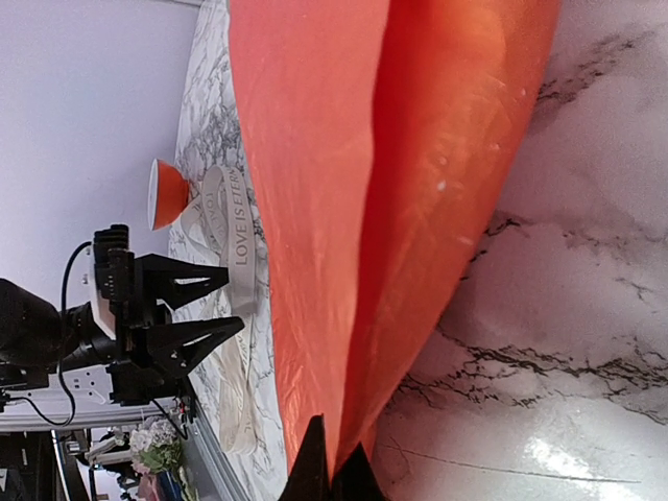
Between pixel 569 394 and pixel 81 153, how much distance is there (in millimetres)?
823

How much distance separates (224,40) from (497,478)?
0.530 m

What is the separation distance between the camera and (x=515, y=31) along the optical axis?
94mm

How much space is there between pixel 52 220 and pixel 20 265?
129mm

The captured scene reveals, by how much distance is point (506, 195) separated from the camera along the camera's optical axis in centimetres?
11.8

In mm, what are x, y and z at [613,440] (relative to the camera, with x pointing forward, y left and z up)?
(77, -92, -62)

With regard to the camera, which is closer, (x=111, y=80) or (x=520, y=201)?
(x=520, y=201)

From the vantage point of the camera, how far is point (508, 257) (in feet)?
0.386

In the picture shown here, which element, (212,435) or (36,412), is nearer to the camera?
(212,435)

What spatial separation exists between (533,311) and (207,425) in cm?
51.2

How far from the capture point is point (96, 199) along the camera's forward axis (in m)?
0.654

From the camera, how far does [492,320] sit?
0.402ft

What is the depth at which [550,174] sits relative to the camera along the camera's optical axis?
0.103 m

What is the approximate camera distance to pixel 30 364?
223 millimetres

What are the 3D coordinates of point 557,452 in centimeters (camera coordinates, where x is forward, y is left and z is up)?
(9.3, -8.1, -7.2)

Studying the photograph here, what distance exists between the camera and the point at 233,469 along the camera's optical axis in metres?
0.384

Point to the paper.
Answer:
(313,157)

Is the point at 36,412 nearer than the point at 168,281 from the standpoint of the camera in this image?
No
